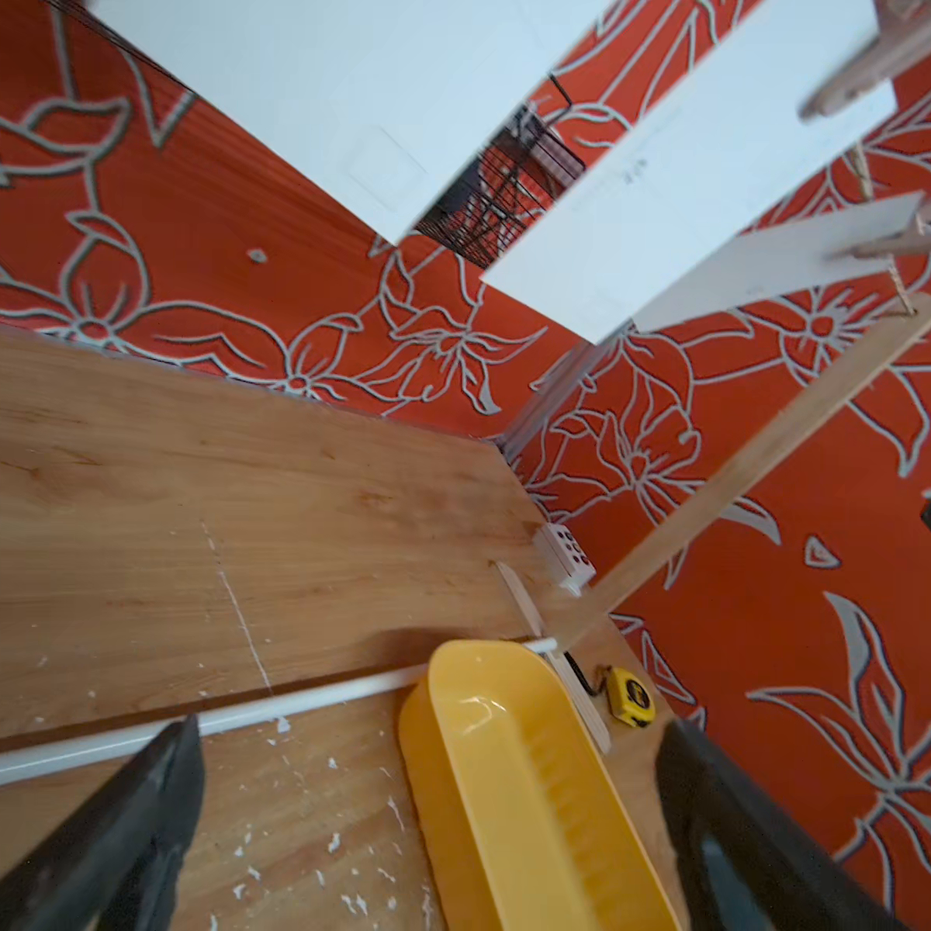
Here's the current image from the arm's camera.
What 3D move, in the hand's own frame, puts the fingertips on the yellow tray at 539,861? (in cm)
Move the gripper 8.5 cm right, 36.7 cm down and 16.7 cm forward.
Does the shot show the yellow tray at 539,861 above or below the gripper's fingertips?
In the shot, the yellow tray at 539,861 is below the gripper's fingertips.
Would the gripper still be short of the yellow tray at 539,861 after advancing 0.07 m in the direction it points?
Yes
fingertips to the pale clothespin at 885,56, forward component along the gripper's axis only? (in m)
0.153 m in the pointing direction.
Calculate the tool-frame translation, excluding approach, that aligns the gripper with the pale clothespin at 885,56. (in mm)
Go 155 mm right and 120 mm up.
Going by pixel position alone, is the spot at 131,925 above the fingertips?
No.
